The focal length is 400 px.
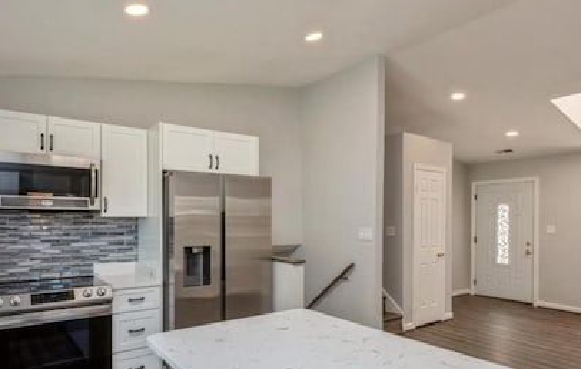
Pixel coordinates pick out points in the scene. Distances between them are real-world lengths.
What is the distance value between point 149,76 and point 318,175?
6.44 feet

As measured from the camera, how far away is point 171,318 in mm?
2991

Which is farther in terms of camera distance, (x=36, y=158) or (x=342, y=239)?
(x=342, y=239)

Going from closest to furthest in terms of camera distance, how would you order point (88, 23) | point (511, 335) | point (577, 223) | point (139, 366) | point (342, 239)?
point (88, 23) → point (139, 366) → point (342, 239) → point (511, 335) → point (577, 223)

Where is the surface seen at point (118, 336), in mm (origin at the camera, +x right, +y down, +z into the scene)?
(-1275, 1126, 2824)

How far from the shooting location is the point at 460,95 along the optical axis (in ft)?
15.4

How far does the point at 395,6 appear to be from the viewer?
2.88 metres

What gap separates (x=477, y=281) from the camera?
7.43m

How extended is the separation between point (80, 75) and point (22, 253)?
153cm

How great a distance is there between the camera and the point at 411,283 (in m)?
5.02

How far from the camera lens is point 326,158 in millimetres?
4331

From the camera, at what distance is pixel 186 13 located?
8.16 feet

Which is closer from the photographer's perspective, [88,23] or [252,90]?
[88,23]

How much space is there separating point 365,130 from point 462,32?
109cm

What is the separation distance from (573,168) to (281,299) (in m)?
5.33

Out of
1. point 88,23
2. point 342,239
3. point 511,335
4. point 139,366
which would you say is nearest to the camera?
point 88,23

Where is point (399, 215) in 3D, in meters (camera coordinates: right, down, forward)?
(1.32, 0.39, 5.05)

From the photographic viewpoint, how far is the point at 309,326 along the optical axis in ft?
5.89

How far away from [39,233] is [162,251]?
99 centimetres

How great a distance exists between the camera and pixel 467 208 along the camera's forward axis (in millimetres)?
7586

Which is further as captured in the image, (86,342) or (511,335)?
(511,335)

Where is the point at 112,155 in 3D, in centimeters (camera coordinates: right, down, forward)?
(-145, -23, 321)

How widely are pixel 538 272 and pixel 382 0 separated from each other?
5781 millimetres
